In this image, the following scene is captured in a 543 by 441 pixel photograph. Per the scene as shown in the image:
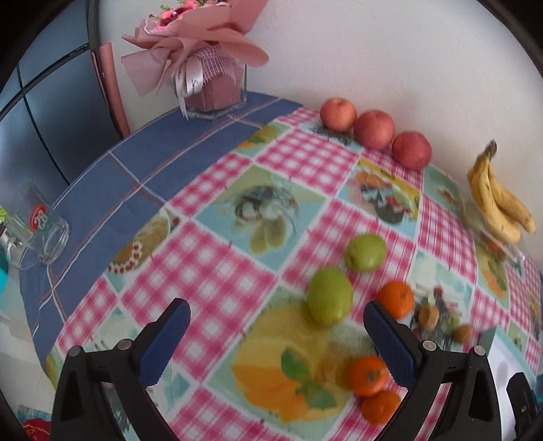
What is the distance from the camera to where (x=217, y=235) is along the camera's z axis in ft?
0.702

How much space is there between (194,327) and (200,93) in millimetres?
388

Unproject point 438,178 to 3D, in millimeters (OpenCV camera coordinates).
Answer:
(320, -119, 303)

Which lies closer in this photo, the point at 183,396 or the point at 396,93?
the point at 183,396

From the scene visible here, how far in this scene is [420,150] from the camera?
0.260 metres

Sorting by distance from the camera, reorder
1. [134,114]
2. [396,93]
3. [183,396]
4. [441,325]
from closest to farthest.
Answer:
1. [183,396]
2. [441,325]
3. [396,93]
4. [134,114]

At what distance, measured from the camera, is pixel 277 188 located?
251 mm

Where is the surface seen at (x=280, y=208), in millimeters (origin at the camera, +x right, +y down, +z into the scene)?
(6, -34, 236)

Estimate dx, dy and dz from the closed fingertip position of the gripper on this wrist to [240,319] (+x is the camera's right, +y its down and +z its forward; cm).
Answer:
(-3.0, 3.6, 4.0)

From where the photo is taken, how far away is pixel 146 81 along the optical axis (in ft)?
0.771

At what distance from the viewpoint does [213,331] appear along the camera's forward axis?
0.534 ft

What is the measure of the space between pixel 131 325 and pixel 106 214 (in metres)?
0.172

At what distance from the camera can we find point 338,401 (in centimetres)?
13.2

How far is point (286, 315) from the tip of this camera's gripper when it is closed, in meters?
0.055

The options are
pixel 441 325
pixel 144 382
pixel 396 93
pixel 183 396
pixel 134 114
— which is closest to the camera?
pixel 144 382

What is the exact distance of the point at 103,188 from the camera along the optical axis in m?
0.253

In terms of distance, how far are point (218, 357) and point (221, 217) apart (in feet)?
0.477

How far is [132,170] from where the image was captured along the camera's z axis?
27.4 centimetres

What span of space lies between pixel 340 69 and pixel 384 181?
0.266 meters

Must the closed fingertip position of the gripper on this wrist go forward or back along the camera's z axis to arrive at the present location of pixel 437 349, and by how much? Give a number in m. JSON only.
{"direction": "back", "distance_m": 0.076}

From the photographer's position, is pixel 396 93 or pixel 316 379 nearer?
pixel 316 379

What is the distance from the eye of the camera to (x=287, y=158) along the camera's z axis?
11.06 inches

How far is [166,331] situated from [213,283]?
0.111 m

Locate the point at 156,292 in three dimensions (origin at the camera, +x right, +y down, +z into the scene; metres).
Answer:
(-0.116, 0.053, 0.177)

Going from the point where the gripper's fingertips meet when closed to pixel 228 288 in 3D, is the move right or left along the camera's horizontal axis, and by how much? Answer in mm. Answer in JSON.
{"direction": "left", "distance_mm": 43}

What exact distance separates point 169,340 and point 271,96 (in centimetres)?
53.0

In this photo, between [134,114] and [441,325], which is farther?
[134,114]
